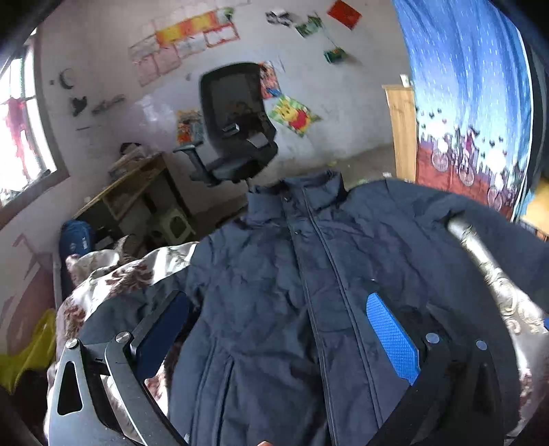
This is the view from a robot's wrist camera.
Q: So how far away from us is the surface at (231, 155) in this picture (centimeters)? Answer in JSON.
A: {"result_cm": 94.2}
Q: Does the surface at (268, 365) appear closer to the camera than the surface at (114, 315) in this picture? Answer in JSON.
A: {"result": true}
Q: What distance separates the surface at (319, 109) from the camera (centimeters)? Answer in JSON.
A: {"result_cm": 168.0}
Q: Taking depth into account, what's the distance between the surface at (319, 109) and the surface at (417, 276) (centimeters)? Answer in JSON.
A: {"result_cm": 185.1}
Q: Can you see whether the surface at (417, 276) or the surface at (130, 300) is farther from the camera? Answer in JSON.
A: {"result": "surface at (130, 300)"}
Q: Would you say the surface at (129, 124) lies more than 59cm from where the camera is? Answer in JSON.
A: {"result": true}
